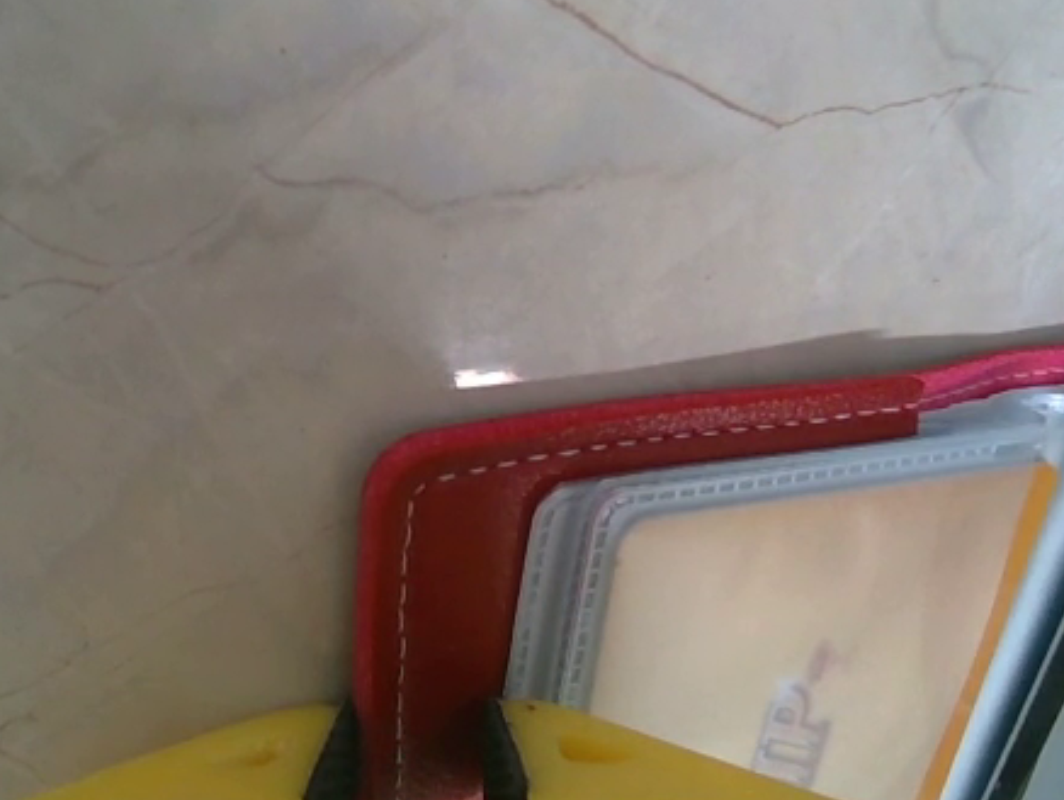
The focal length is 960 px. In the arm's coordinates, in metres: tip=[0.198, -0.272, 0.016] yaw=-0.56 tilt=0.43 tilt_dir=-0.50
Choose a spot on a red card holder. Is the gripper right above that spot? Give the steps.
Red card holder: at (455, 494)
Spot straight below the gripper: (419, 748)
Error right in the picture: about 0.003 m
Error up in the picture: about 0.029 m
Picture right, in the arm's axes = (cos(yaw), sin(yaw)) = (cos(-0.56), sin(-0.56)) = (0.847, -0.531)
Picture up, in the arm's axes = (-sin(yaw), cos(yaw)) = (0.531, 0.847)
Move = error right * picture right + error up * picture up = 0.003 * (0.847, -0.531) + 0.029 * (0.531, 0.847) = (0.018, 0.023) m
Target = tip + move = (0.198, -0.272) + (0.018, 0.023) = (0.216, -0.249) m
Length of the move = sqrt(0.018^2 + 0.023^2) = 0.029 m
Lined up (within 0.02 m)? 0.029 >= 0.02, so no
